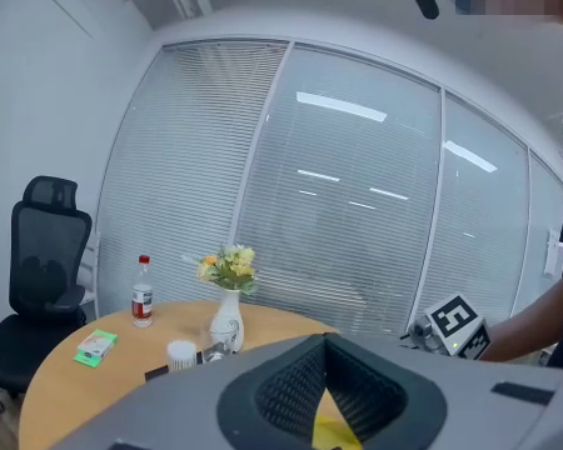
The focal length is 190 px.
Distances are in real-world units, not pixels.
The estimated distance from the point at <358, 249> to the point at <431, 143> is 83.7 cm.
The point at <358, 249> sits 93.9 cm from the camera.
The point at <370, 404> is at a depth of 5.1 cm.
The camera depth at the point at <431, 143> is 90.5 cm.
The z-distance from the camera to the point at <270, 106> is 104.1 cm.
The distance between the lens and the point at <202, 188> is 106.0 cm.
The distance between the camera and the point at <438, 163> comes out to 89.4 cm.
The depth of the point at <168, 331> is 52.8 cm.
